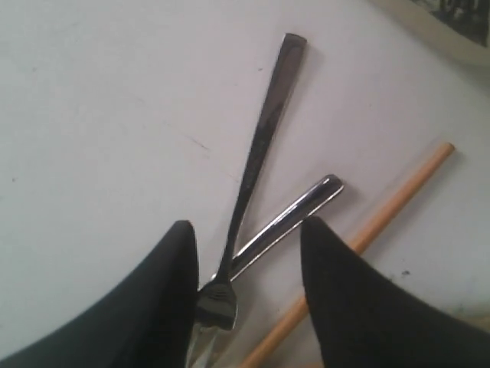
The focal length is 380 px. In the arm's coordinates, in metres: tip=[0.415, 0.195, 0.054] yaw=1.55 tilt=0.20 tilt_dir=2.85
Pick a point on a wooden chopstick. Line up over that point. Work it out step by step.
Wooden chopstick: pixel (387, 218)
Going straight down, the gripper lands at: (234, 221)
Offset right in the image ≈ 0.070 m
Offset up in the image ≈ 0.001 m
Image right, in the arm's axes = (cos(yaw), sin(yaw)) = (cos(1.55), sin(1.55)) = (0.021, 1.000)
Image up, in the arm's axes = (-sin(yaw), cos(yaw)) = (-1.000, 0.021)
Move = offset right × image right + offset up × image up = 0.070 × (0.021, 1.000) + 0.001 × (-1.000, 0.021) = (0.000, 0.070) m
Goal = tip + move = (0.415, 0.195) + (0.000, 0.070) = (0.415, 0.265) m
Length of the move = √(0.000² + 0.070²) = 0.070 m
Lined up to begin with (within 0.02 m)? 0.070 ≥ 0.02, so no
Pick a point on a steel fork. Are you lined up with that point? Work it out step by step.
Steel fork: pixel (261, 137)
Going straight down, the gripper lands at: (234, 221)
Offset right in the image ≈ 0.011 m
Offset up in the image ≈ 0.037 m
Image right, in the arm's axes = (cos(yaw), sin(yaw)) = (cos(1.55), sin(1.55)) = (0.021, 1.000)
Image up, in the arm's axes = (-sin(yaw), cos(yaw)) = (-1.000, 0.021)
Move = offset right × image right + offset up × image up = 0.011 × (0.021, 1.000) + 0.037 × (-1.000, 0.021) = (-0.037, 0.012) m
Goal = tip + move = (0.415, 0.195) + (-0.037, 0.012) = (0.378, 0.207) m
Length of the move = √((-0.037)² + 0.012²) = 0.039 m
Lined up (within 0.02 m)? 0.039 ≥ 0.02, so no
